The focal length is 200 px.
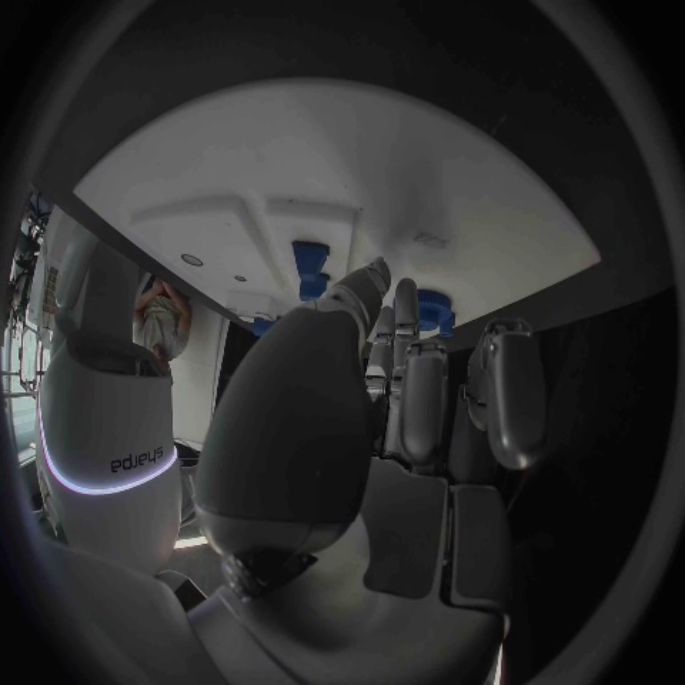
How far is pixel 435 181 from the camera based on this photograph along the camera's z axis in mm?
67

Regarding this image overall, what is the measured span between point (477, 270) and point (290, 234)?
126 mm

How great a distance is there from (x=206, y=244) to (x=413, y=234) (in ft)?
0.471

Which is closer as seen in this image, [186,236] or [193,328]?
[186,236]

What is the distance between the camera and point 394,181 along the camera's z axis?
0.237ft

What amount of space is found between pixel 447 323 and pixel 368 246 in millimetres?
115

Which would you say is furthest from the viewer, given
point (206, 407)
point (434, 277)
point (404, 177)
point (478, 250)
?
point (206, 407)

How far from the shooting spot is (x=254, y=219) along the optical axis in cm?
10.2

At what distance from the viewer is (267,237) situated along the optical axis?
12.0 centimetres

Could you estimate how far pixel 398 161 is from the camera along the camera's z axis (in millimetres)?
63

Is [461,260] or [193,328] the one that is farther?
[193,328]

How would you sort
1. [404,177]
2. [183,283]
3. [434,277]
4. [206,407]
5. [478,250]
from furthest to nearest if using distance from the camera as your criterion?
[206,407] > [183,283] > [434,277] > [478,250] > [404,177]

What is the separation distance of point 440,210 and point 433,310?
9.2 cm

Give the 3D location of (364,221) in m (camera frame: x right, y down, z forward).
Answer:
(0.011, -0.054, 0.099)

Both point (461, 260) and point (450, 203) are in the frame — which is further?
point (461, 260)

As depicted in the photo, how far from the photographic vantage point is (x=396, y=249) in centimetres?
11.6

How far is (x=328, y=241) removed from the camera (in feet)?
0.350

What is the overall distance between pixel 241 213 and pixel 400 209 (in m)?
0.087

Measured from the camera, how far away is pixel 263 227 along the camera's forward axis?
0.362ft

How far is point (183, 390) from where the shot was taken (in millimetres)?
1600

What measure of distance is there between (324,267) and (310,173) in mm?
64

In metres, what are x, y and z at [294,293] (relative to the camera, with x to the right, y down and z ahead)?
(-0.057, -0.045, 0.213)

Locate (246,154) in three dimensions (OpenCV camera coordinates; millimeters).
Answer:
(-43, -66, 63)
